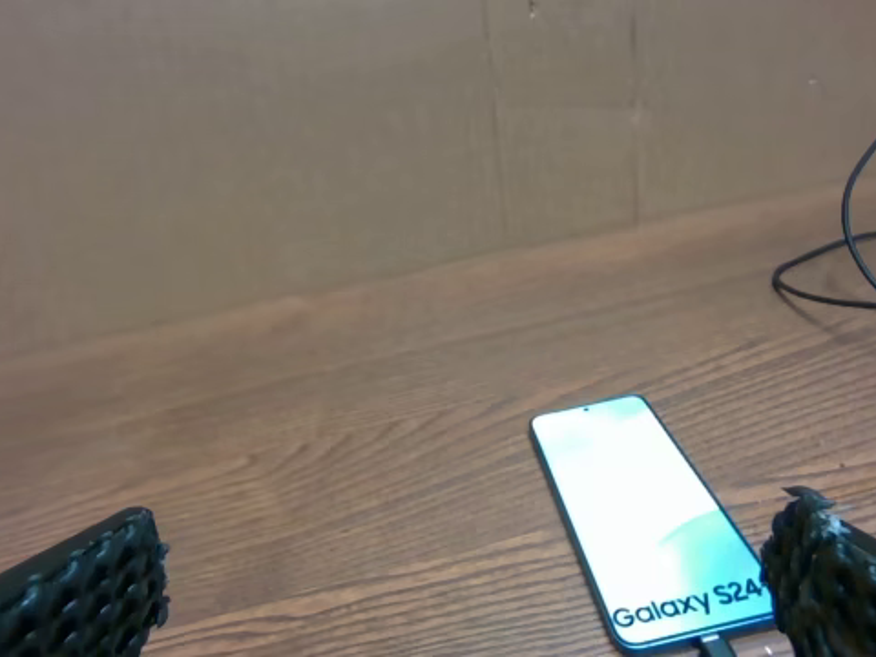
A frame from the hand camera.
Current distance from fingertips to the phone? (in cm)
22 cm in a straight line.
